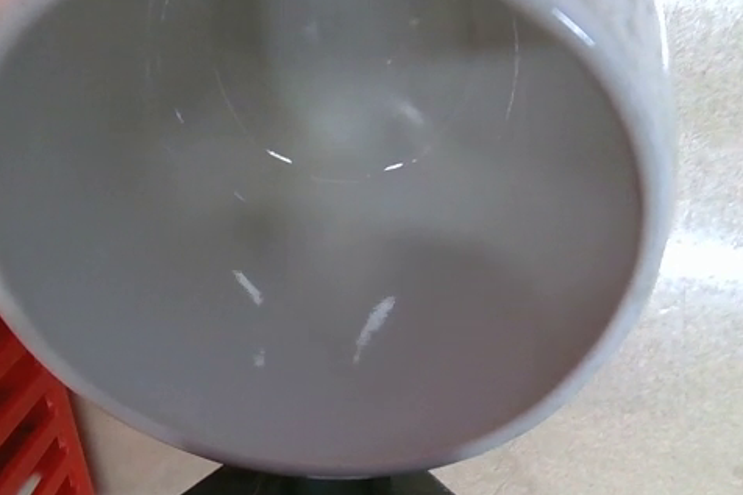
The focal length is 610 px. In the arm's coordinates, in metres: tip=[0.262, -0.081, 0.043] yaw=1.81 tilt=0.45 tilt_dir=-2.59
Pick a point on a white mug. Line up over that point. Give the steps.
White mug: at (322, 210)
Where the gripper would land: (335, 425)
Offset right in the picture ≈ -0.004 m
Offset up in the picture ≈ 0.050 m
Picture right, in the arm's axes = (cos(yaw), sin(yaw)) = (cos(1.81), sin(1.81)) = (-0.237, 0.972)
Picture up, in the arm's axes = (-sin(yaw), cos(yaw)) = (-0.972, -0.237)
Move = offset right * picture right + offset up * picture up = -0.004 * (-0.237, 0.972) + 0.050 * (-0.972, -0.237) = (-0.048, -0.016) m
Goal = tip + move = (0.262, -0.081) + (-0.048, -0.016) = (0.214, -0.097) m
Length of the move = sqrt((-0.048)^2 + (-0.016)^2) = 0.051 m
Lined up before the move (within 0.02 m)? 0.051 >= 0.02, so no
